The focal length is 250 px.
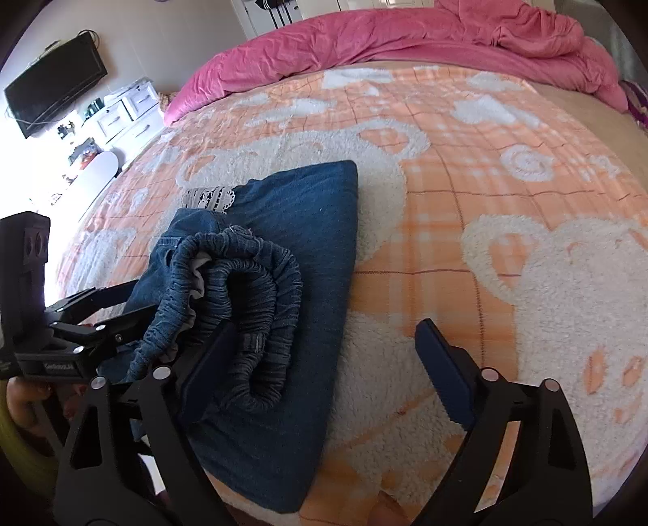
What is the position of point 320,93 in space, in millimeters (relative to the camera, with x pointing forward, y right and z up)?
(397, -4, 313)

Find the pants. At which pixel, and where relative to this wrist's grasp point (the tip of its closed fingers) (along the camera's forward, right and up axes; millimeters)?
[284,283], offset (-6, -21, 24)

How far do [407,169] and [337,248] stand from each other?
114mm

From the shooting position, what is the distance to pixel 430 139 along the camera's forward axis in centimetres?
22.7

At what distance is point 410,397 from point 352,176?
0.499 feet

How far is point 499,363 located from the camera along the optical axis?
0.094 metres

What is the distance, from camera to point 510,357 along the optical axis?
93 millimetres

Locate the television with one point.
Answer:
[55, 95]

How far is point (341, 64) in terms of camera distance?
0.589 metres

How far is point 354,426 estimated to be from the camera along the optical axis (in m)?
0.101

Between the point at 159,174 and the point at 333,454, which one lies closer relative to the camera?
the point at 333,454

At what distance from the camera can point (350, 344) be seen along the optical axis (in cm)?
12.8

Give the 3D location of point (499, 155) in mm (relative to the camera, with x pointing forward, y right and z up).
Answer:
(187, 175, 102)

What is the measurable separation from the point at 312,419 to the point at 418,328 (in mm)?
66

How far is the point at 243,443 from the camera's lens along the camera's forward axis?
0.093 m

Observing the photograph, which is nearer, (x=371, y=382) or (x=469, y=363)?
(x=469, y=363)

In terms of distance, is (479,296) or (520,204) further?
(520,204)

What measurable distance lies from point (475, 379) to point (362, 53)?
804 mm

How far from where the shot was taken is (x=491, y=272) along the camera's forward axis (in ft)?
0.411
